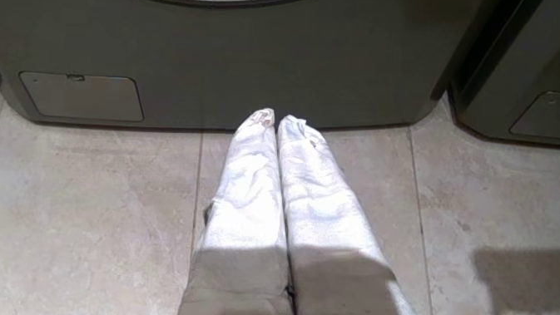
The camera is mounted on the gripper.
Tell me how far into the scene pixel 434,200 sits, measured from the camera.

approximately 0.845 m

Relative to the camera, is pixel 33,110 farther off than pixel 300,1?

yes

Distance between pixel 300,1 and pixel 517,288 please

approximately 0.503 m

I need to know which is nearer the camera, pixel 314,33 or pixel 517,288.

pixel 314,33

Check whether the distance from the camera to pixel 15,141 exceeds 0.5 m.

yes

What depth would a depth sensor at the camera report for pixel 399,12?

approximately 0.654 m

